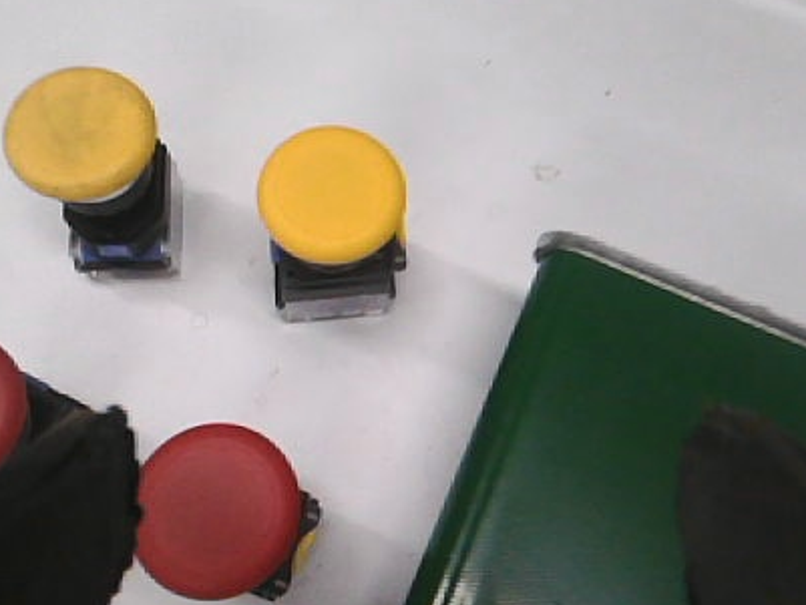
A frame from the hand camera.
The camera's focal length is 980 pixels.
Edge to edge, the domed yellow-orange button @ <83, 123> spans 3.7 centimeters.
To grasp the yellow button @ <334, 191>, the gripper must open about 3.7 centimeters.
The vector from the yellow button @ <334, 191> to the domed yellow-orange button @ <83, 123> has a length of 6.6 centimeters.
